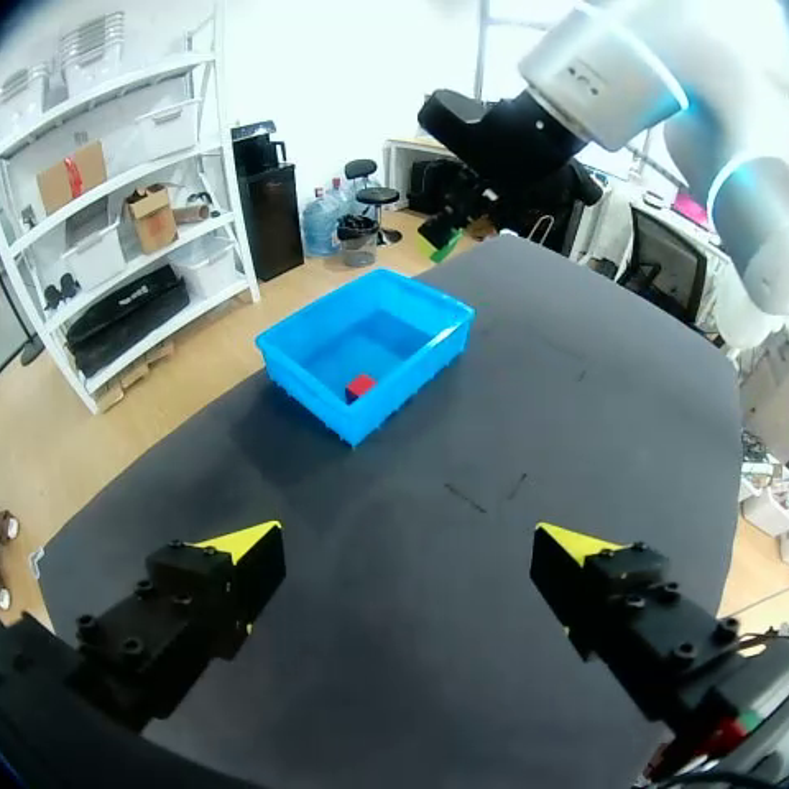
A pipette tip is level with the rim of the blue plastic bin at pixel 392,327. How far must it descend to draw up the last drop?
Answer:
2.7 inches
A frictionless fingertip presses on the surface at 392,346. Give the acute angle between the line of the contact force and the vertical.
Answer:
0 degrees
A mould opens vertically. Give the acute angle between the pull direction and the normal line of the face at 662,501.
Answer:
0 degrees
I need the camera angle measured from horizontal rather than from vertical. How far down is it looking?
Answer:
48 degrees
